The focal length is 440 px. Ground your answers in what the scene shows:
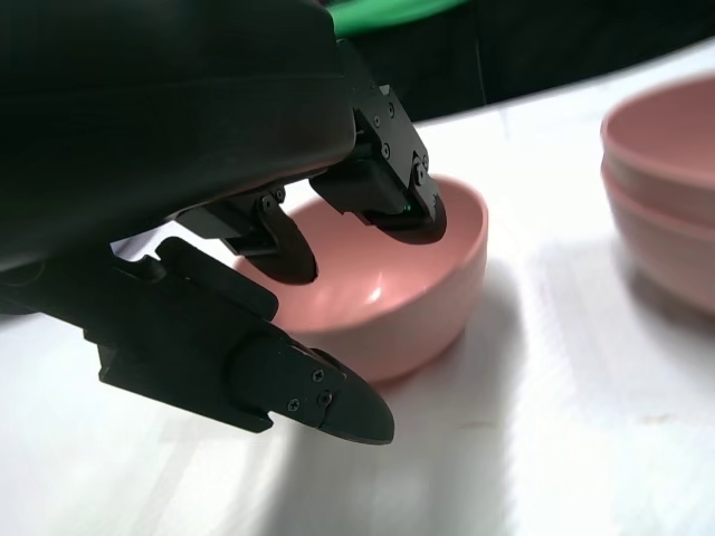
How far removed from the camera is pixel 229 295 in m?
0.101

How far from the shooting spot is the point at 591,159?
0.318 m

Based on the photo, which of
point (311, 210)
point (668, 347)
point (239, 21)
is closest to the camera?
point (239, 21)

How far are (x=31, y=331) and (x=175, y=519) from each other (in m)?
0.290

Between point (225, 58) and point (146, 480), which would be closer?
point (225, 58)

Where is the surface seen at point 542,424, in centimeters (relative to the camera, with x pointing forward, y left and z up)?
(16.4, -6.7, -5.9)

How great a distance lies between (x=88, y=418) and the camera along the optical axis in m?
0.254

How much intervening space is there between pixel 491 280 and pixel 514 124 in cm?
24.3

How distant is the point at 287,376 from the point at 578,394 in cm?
12.3

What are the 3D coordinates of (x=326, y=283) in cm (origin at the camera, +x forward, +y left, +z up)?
(27.2, 2.3, -0.9)

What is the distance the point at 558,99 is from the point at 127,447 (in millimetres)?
463

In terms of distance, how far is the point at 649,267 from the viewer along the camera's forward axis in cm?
18.2

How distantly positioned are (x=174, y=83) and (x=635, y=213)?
17.3 centimetres

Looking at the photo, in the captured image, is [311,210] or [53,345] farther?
[53,345]

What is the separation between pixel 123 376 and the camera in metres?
0.079

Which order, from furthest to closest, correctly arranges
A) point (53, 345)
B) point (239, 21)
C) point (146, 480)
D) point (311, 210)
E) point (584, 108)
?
point (584, 108) → point (53, 345) → point (311, 210) → point (146, 480) → point (239, 21)

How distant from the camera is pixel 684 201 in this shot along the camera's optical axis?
15.0 cm

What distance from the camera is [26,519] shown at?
20.6cm

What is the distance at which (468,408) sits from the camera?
0.591 ft

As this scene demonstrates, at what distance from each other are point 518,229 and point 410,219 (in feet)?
0.495

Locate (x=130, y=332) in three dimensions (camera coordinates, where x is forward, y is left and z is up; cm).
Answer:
(8.0, 4.2, -1.2)

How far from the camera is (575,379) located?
17.5cm
